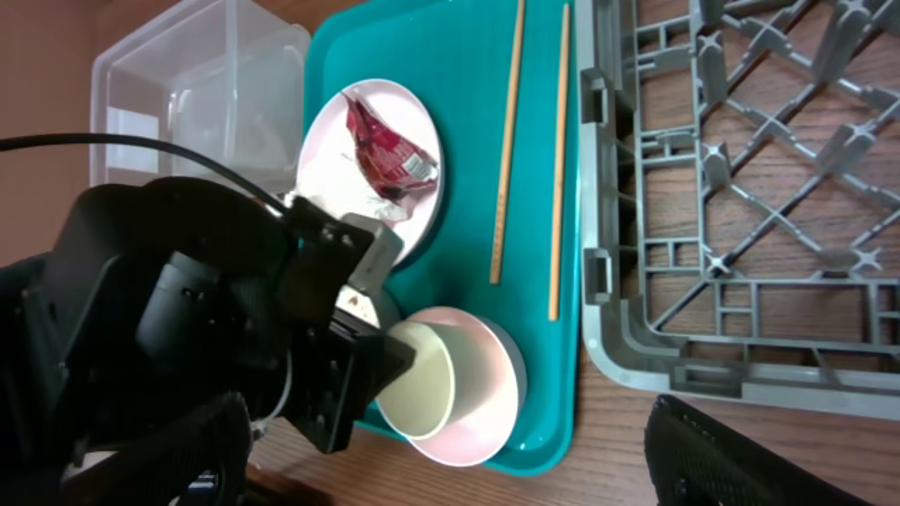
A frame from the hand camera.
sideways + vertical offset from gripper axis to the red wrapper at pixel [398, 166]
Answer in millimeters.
left 45 / down 31
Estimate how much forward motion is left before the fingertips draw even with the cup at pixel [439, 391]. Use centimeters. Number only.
16.0
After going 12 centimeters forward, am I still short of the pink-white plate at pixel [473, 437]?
Yep.
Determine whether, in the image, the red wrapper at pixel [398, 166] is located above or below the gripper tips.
Above.
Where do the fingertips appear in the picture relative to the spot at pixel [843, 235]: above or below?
Below.
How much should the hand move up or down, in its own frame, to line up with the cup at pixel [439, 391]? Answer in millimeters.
down 135
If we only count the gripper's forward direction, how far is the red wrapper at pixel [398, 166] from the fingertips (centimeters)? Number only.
33.8
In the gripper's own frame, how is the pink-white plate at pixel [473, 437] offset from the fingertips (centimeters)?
right 1.9 / down 20.3 / forward 18.6
